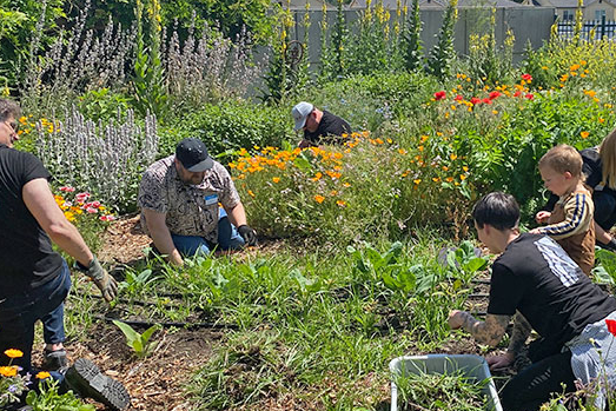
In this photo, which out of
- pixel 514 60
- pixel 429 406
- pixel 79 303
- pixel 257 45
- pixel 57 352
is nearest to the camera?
pixel 429 406

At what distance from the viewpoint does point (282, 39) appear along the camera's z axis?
12.6m

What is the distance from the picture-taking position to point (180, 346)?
3.95 m

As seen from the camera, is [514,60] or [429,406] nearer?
[429,406]

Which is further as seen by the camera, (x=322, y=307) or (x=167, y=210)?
(x=167, y=210)

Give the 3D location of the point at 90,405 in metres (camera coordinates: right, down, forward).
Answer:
(-0.97, 0.90, 3.29)

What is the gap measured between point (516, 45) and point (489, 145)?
60.1ft

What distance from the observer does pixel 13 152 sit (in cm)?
321

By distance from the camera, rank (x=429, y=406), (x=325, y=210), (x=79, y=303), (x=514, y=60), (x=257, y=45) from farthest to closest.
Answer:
(x=514, y=60) > (x=257, y=45) > (x=325, y=210) > (x=79, y=303) > (x=429, y=406)

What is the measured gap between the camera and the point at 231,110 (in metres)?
8.52

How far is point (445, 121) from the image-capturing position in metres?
6.98

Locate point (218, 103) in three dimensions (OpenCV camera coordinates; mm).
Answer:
(-1243, -1434, 10113)

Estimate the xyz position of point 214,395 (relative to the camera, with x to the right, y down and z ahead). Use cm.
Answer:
(-44, 90, 344)

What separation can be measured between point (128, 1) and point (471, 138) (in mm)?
8193

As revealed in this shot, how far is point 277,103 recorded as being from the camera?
10.7m

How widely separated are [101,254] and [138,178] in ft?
4.66

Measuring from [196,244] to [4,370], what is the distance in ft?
8.85

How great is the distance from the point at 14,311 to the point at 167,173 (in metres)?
1.89

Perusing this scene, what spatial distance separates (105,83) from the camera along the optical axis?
9741 mm

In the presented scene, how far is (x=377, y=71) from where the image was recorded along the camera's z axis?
531 inches

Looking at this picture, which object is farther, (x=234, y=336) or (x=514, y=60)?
(x=514, y=60)

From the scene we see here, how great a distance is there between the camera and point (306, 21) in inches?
551

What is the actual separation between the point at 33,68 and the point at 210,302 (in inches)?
202
